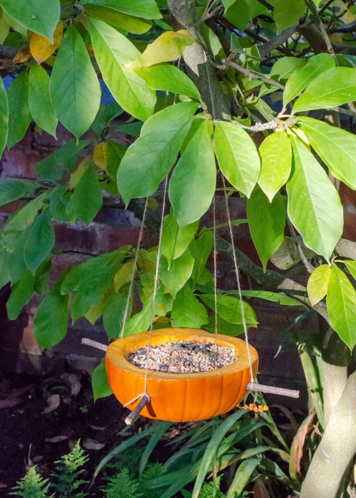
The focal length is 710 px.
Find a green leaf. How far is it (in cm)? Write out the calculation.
Location: (313, 202)
Edge pixels: (295, 137), (327, 258)
Size in the image = sqrt((327 - 295)**2 + (258 - 137)**2) = 125 px
Physical size ~ 15.1 cm
Depth = focal length * physical size / size in the image = 710 * 15.1 / 125 = 85.8 cm
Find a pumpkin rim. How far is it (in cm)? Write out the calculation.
Location: (170, 336)
Edge pixels: (107, 351), (256, 354)
Size in the image = sqrt((256 - 107)**2 + (354 - 351)**2) = 149 px
Physical size ~ 22.7 cm
Depth = focal length * physical size / size in the image = 710 * 22.7 / 149 = 108.2 cm
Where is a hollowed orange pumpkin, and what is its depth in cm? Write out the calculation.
Location: (180, 386)
Edge pixels: (106, 373), (254, 376)
Size in the image = sqrt((254 - 106)**2 + (376 - 373)**2) = 148 px
Physical size ~ 20.1 cm
Depth = focal length * physical size / size in the image = 710 * 20.1 / 148 = 96.4 cm
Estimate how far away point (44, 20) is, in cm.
81.5
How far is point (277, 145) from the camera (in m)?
0.859
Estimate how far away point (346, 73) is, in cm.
87.1
